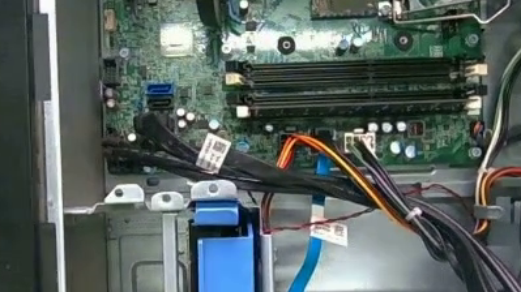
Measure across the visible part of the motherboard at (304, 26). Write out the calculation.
Physical size ≈ 24.2 cm
Endpoints: (102, 26), (481, 26)
Apparent size = 481 - 102 = 379 px
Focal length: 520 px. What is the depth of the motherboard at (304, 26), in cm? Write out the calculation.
Depth = focal length × physical size / apparent size = 520 × 24.2 / 379 = 33.2 cm
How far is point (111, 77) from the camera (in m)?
0.331
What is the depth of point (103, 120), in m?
0.334
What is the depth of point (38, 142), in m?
0.187
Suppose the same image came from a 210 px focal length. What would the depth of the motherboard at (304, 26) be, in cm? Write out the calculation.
Depth = focal length × physical size / apparent size = 210 × 24.2 / 379 = 13.4 cm
